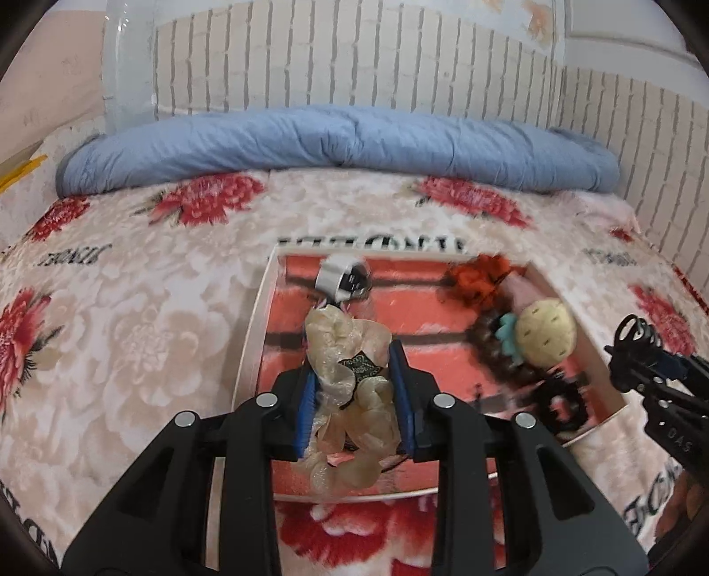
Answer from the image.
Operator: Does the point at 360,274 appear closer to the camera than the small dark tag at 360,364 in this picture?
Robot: No.
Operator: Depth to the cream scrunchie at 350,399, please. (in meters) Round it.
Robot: 0.10 m.
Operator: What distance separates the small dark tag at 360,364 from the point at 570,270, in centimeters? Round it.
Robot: It comes to 45 cm.
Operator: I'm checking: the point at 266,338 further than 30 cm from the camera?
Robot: No.
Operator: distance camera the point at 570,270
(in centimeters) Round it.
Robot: Roughly 36 cm.
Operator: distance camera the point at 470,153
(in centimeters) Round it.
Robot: It's roughly 62 cm from the lens.
